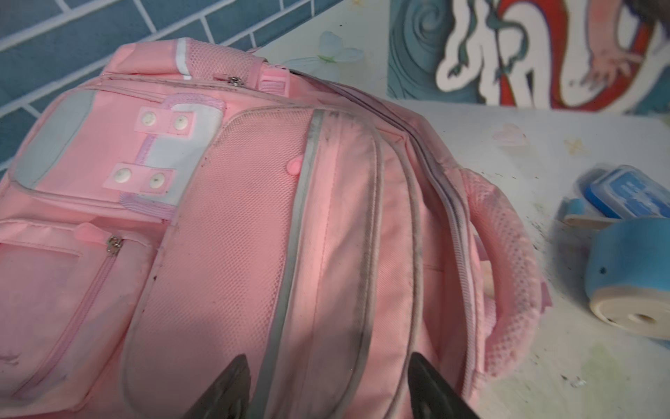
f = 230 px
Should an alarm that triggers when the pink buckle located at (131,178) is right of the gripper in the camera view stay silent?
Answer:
yes
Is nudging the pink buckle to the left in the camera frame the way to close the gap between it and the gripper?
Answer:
no
